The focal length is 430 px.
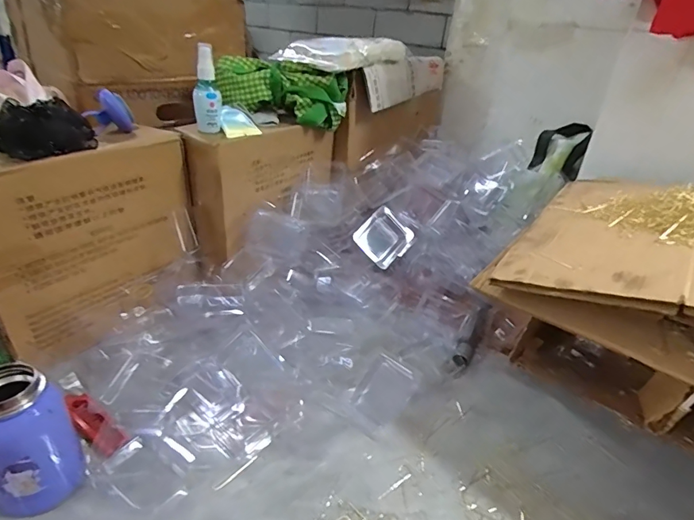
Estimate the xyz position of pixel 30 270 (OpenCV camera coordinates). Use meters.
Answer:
(-0.385, 0.012, 0.523)

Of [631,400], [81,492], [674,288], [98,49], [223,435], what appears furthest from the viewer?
[98,49]

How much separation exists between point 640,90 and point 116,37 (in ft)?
2.819

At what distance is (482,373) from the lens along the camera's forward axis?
25.49 inches

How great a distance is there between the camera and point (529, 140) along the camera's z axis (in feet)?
3.026

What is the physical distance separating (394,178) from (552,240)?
334mm

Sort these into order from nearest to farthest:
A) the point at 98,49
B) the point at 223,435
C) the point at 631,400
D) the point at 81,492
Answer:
the point at 81,492
the point at 223,435
the point at 631,400
the point at 98,49

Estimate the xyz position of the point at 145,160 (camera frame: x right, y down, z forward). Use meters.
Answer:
(-0.281, -0.138, 0.601)

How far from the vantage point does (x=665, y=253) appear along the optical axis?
45.6cm

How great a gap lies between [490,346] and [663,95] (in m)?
0.488

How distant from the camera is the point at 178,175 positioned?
2.126 feet

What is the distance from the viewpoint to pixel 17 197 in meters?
0.484

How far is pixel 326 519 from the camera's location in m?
0.437

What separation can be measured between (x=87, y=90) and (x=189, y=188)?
0.247 meters

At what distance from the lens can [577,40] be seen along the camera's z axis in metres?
0.831

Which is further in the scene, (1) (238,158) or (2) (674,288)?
(1) (238,158)

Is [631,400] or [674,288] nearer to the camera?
[674,288]

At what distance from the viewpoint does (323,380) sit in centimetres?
57.5

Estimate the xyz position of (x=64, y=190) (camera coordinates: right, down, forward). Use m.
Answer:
(-0.343, -0.085, 0.523)

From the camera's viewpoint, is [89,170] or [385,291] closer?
[89,170]

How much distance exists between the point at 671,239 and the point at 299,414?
1.559 feet

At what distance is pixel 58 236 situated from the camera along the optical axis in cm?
53.7

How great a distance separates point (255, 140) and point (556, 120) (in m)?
0.628
